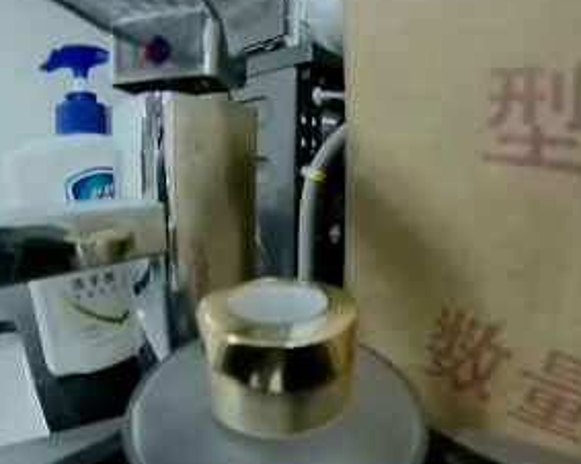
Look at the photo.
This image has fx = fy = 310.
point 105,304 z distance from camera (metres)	0.166
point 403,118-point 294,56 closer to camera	point 403,118
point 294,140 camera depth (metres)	0.450
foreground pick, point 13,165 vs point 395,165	point 395,165
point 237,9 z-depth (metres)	0.473
